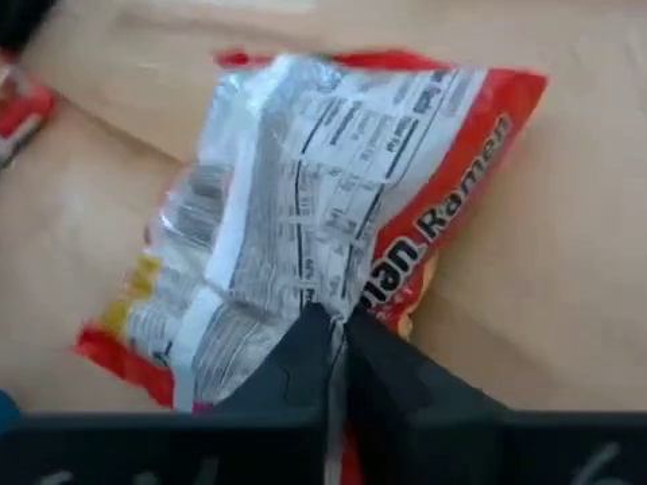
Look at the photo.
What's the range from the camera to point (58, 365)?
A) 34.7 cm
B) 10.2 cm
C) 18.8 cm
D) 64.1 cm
C) 18.8 cm
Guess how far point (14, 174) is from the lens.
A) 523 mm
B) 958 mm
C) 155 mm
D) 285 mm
D) 285 mm
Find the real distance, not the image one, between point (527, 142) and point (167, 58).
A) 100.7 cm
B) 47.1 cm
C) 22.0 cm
C) 22.0 cm
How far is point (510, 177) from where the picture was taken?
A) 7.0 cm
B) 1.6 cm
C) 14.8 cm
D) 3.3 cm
C) 14.8 cm
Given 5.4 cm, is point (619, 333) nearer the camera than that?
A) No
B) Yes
A) No
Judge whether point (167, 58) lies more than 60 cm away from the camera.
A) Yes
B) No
B) No
